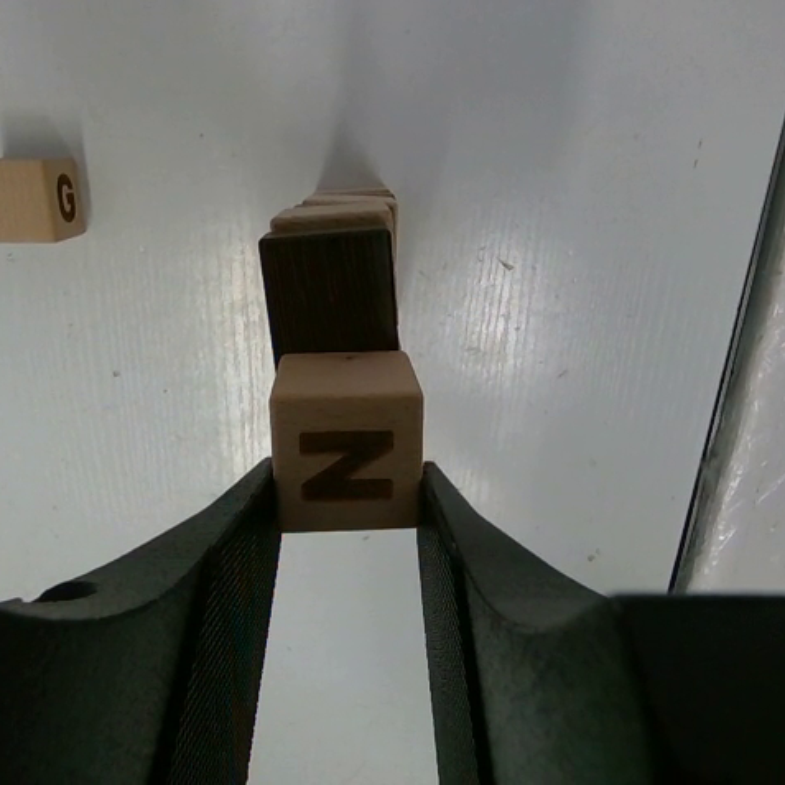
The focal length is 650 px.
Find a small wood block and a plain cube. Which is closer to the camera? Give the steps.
Small wood block: at (346, 410), depth ≈ 12.4 cm
Plain cube: at (23, 199), depth ≈ 23.4 cm
Compare the depths: 12.4 < 23.4
Answer: small wood block
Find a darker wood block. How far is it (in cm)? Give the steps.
Location: (328, 282)
Endpoints: (267, 299), (393, 288)
Size in the image = sqrt((393 - 267)^2 + (299 - 288)^2) = 126 px
True size ≈ 2.9 cm
Depth = focal length * true size / size in the image = 650 * 2.9 / 126 = 15.0 cm
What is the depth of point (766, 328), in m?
0.290
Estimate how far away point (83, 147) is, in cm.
25.6
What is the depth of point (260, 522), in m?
0.118
